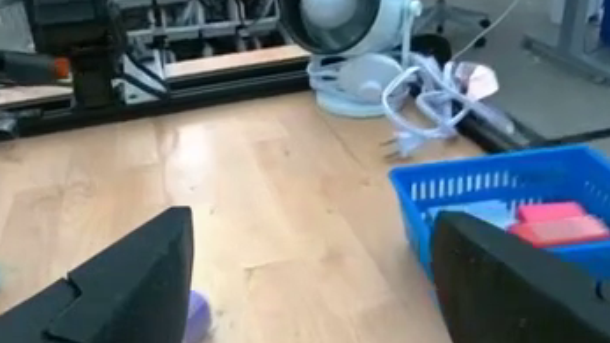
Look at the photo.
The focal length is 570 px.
Report the distance the blue bin at (565, 173) lies ahead of the fingertips along the gripper's heading. Reply in plain English.
Along where the gripper points, the separation between its tips and the blue bin at (565, 173) is 0.292 metres.
I'm aiming for the blue bin at (565, 173): left or right from here? Reply in plain English.
For alignment with the blue bin at (565, 173), the direction of travel is right.
